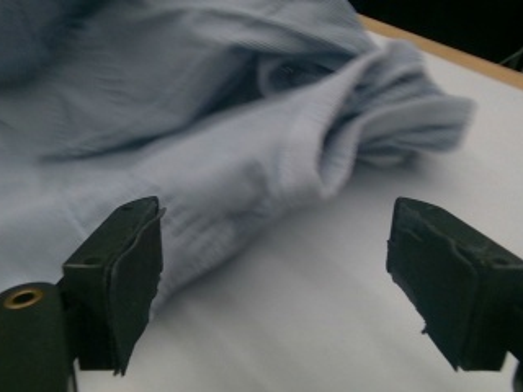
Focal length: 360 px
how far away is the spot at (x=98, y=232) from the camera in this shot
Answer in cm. roughly 8 cm
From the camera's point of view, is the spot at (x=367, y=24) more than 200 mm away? yes
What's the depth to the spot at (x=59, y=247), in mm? roughly 164 mm
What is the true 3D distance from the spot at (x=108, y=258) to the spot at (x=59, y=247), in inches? roughly 5 in
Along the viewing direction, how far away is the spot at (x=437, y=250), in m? roughly 0.08 m
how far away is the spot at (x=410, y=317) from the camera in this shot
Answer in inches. roughly 7 in
